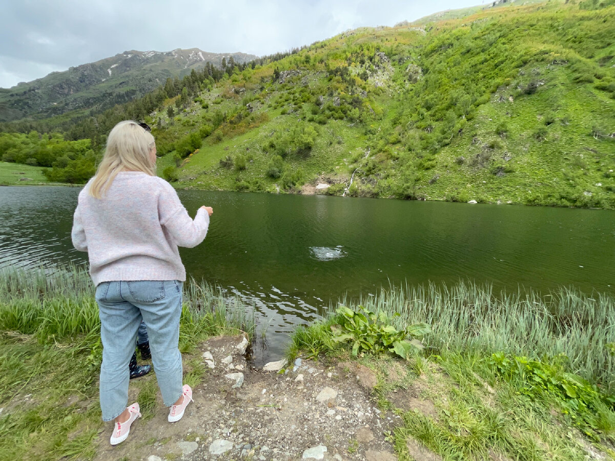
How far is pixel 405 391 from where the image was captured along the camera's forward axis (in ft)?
10.5

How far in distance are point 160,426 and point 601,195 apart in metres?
47.9

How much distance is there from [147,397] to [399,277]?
963 centimetres

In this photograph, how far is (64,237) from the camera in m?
14.8

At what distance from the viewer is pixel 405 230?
18875mm

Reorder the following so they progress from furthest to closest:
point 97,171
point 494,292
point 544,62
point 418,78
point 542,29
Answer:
point 418,78, point 542,29, point 544,62, point 494,292, point 97,171

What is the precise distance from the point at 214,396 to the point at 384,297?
21.9 ft

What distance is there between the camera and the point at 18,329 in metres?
4.21

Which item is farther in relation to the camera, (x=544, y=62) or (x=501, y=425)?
(x=544, y=62)

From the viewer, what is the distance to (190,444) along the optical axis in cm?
241

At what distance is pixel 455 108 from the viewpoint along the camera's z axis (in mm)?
50250

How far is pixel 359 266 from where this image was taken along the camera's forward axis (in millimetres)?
11656

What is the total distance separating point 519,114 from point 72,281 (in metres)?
61.3

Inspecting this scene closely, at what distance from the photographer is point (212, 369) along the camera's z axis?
383cm

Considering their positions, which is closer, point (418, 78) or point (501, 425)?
point (501, 425)

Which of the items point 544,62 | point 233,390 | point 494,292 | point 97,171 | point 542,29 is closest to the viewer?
point 97,171

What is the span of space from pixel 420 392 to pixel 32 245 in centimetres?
1880

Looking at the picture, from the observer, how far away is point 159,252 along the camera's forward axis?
229 centimetres

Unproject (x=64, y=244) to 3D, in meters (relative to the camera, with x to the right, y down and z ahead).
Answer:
(-13.15, 0.74, 13.52)

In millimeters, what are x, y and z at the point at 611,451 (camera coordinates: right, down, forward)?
(2966, 2160, 2436)

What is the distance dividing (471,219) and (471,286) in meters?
16.9

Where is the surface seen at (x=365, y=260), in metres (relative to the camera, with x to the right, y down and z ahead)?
(2.88, 1.51, 12.36)

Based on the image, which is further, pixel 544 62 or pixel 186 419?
pixel 544 62
